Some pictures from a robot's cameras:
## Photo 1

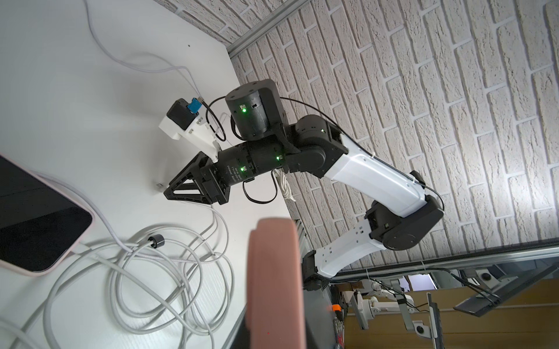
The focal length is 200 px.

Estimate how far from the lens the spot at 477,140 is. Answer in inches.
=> roughly 23.7 inches
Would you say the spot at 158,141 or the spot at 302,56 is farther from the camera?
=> the spot at 302,56
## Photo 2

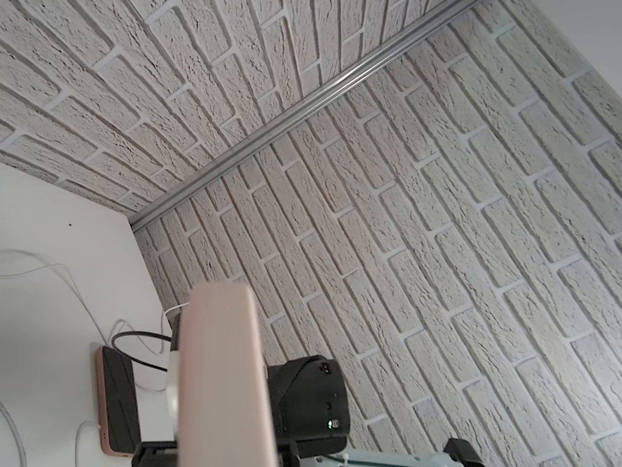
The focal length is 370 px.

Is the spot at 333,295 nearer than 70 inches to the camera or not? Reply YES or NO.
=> YES
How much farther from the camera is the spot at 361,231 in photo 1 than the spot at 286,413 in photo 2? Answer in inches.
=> 6.5 inches
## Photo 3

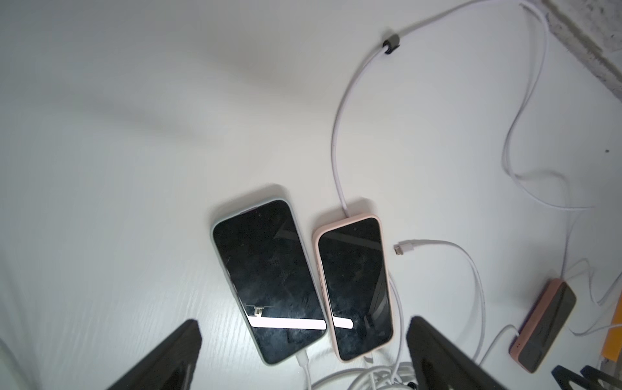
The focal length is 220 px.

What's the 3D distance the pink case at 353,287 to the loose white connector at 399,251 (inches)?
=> roughly 2.8 inches
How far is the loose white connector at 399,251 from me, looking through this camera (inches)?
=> roughly 10.2 inches
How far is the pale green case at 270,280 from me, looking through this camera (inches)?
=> roughly 8.2 inches
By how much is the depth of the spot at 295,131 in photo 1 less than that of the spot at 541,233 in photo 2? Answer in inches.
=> 19.8 inches
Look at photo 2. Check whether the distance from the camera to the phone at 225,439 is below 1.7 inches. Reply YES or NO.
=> NO
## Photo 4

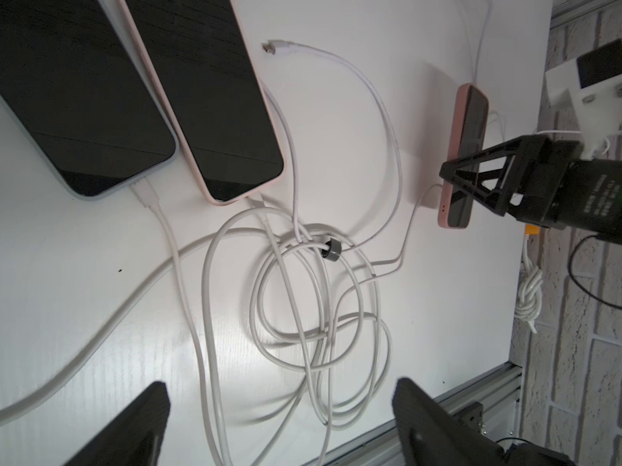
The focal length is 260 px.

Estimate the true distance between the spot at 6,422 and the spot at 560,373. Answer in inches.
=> roughly 34.0 inches
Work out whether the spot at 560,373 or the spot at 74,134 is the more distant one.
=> the spot at 560,373
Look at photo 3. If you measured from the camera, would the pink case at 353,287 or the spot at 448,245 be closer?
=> the pink case at 353,287
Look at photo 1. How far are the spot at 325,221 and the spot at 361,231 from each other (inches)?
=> roughly 14.9 inches
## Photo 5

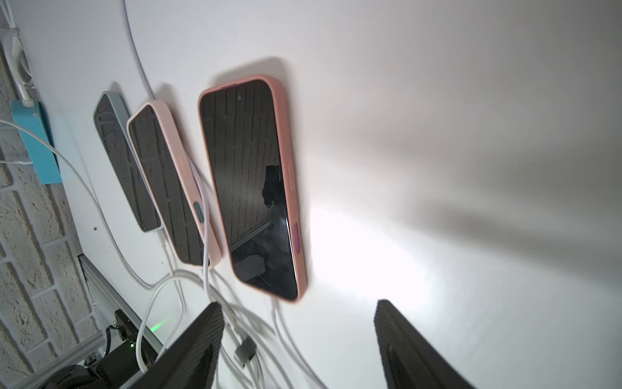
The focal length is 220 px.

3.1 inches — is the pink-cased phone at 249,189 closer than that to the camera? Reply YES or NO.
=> NO
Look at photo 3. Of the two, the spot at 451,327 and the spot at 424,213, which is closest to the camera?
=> the spot at 424,213
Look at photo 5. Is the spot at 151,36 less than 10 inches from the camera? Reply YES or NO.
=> YES
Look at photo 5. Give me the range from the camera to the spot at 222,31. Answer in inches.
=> roughly 5.6 inches
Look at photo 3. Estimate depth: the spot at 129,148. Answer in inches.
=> roughly 6.6 inches
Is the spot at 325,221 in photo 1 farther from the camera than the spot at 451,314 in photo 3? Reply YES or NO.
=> YES
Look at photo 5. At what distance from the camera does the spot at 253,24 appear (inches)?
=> roughly 5.1 inches
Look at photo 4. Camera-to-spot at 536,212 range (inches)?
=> roughly 10.1 inches
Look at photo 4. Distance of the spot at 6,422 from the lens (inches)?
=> roughly 5.3 inches
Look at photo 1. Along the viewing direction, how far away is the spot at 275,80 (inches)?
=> roughly 29.8 inches
